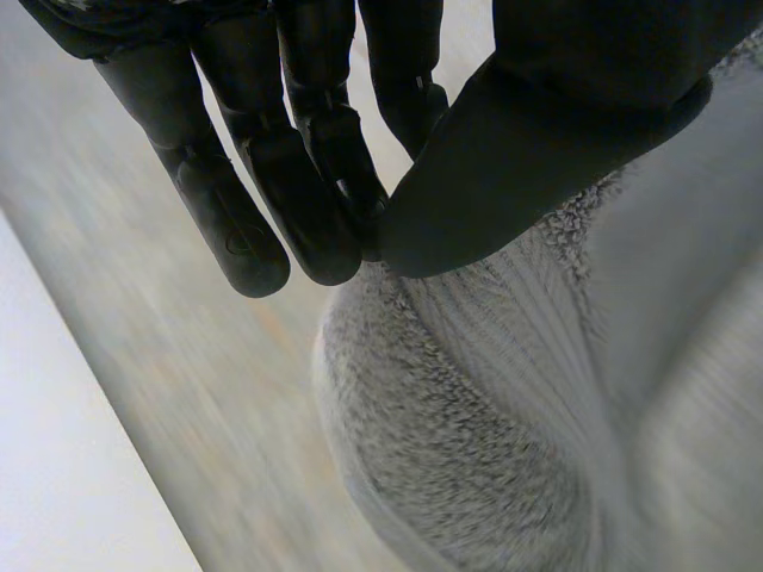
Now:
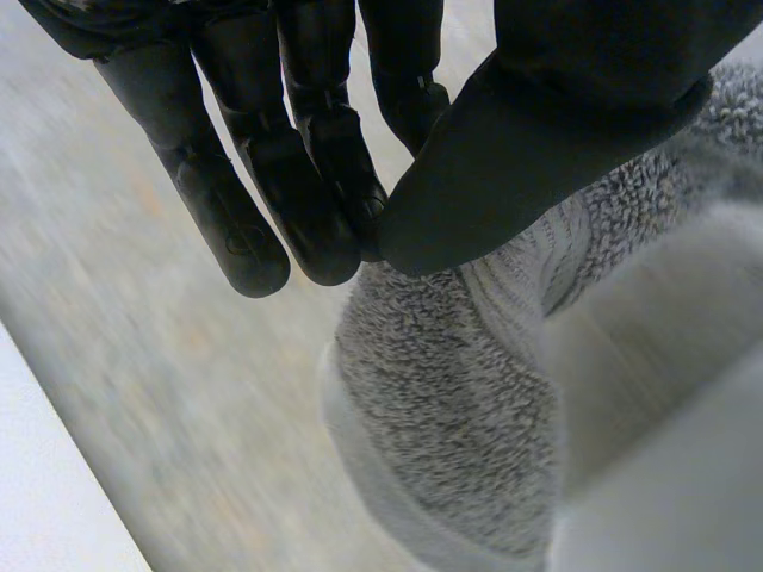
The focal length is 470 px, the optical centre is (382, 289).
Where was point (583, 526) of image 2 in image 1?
out of view
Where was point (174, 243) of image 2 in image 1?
[300, 371]
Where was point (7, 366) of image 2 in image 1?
[148, 508]
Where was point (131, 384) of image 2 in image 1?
[267, 525]
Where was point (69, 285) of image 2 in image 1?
[202, 421]
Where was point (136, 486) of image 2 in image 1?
out of view
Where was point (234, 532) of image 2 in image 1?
out of view
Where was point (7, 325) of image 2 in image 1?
[147, 465]
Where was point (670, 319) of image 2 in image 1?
out of view
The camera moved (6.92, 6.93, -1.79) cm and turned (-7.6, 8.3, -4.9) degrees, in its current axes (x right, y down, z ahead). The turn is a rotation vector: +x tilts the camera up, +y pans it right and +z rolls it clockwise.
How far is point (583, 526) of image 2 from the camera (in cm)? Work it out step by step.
Match in image 1: out of view, so can't triangulate
Estimated depth ≈ 47.1 cm
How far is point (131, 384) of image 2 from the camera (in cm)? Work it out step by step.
Match in image 1: (267, 525)
Lens distortion: small
Without the rotation = (267, 525) rotated by (7.6, -8.3, 4.9) degrees = (183, 448)
Disparity in y = 448 - 384 = 64 px
Pixels from centre = 448 - 289 = 159 px
Depth = (focal length * move down - pixels from centre * move ahead) / disparity = (470 * 6.93 - 159 * (-1.79)) / 64 = (3257.1 - (-284.61)) / 64 = 3541.71 / 64 = 55.3 cm
